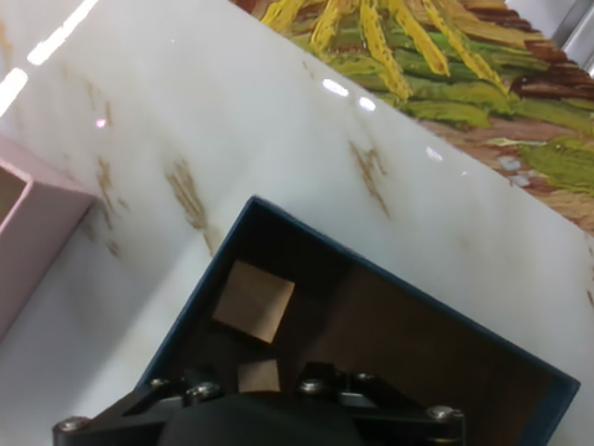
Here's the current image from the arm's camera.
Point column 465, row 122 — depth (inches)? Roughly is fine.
About 12 inches from the camera.
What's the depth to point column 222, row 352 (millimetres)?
It's 287 millimetres away.
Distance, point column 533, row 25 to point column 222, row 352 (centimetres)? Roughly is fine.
Just about 24 centimetres.
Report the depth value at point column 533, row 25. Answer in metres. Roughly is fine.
0.30 metres or so.
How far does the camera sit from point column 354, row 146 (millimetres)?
The camera is 295 millimetres from point column 354, row 146.
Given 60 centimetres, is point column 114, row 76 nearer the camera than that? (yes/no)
yes
